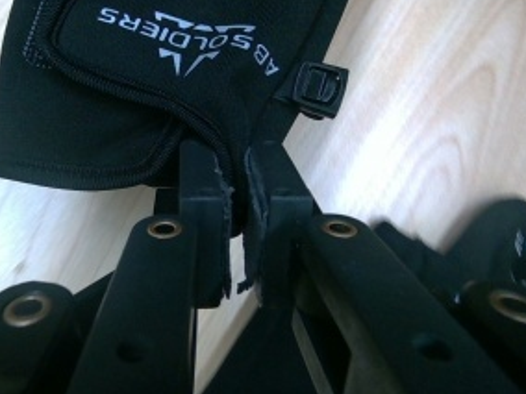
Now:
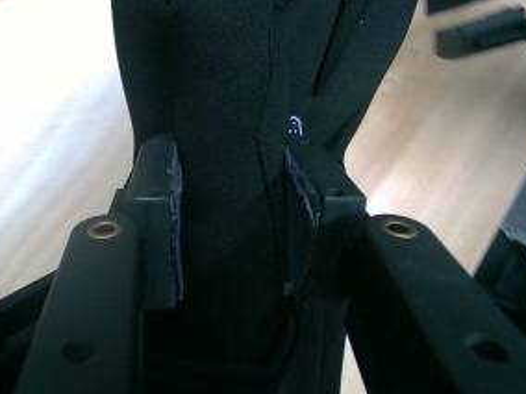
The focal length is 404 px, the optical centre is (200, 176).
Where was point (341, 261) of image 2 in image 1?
on the gripper
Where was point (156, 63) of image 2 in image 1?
moved
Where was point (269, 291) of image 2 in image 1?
moved
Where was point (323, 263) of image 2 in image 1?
on the gripper
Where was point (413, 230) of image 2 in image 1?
on the gripper
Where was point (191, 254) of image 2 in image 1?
moved
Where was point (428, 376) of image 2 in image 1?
on the gripper
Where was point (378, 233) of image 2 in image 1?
on the gripper
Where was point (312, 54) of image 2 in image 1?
moved
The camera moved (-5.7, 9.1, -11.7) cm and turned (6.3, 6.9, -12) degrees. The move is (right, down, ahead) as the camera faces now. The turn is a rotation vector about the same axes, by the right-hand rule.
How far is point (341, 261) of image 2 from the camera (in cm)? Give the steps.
Same point in image 1: it moves with the camera, so can't triangulate
Depth by eye: about 7.7 cm
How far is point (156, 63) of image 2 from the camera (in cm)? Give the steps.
Same point in image 1: it moved, so can't triangulate
Depth by eye: about 9.2 cm
